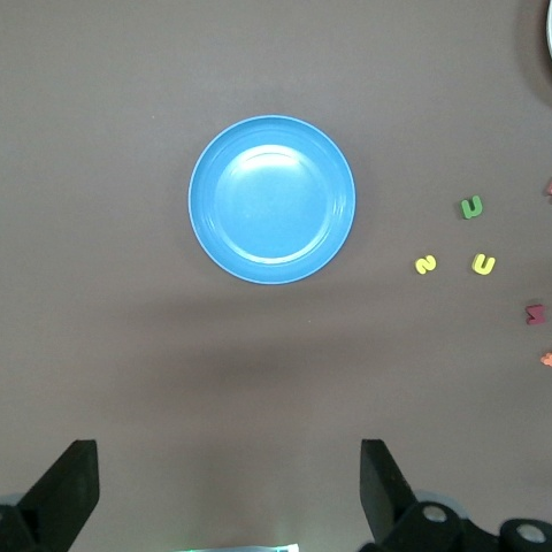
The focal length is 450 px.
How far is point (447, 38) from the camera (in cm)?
51.2
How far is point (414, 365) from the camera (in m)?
0.595
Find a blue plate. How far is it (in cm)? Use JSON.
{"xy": [271, 189], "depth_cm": 54.1}
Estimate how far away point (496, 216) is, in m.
0.555
